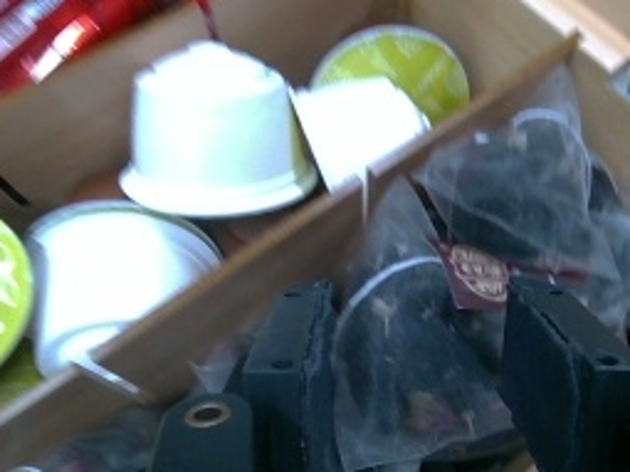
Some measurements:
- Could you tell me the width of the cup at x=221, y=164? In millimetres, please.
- 41 millimetres or so.
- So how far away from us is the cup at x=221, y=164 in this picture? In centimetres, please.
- 13.0 centimetres.
